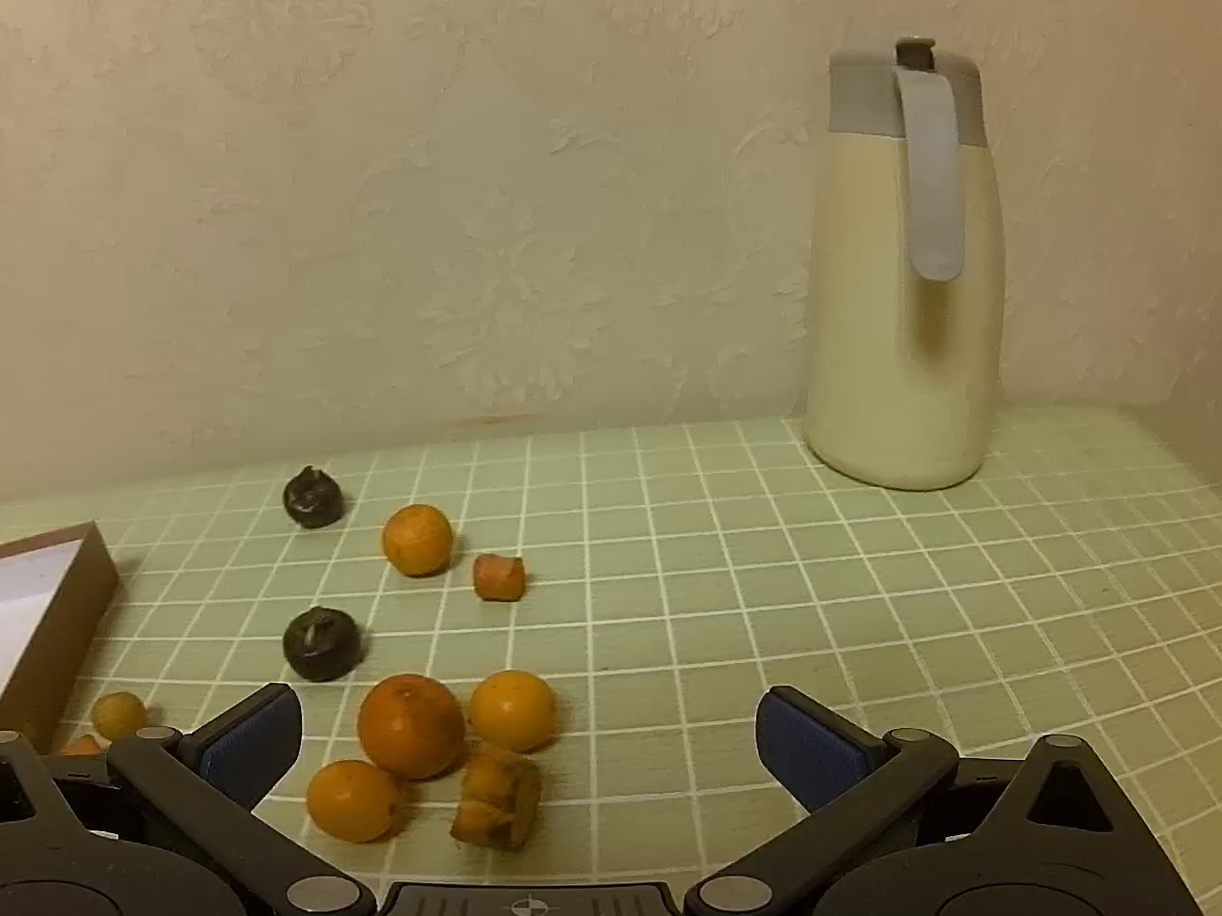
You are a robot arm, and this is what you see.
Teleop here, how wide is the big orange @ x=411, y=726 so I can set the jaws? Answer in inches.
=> Approx. 1.7 inches.
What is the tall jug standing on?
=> A green checked surface
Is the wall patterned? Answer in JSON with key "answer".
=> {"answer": "yes"}
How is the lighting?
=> The lighting is dim and has a warm, yellowish tint.
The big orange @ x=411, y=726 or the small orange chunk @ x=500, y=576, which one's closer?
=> The big orange.
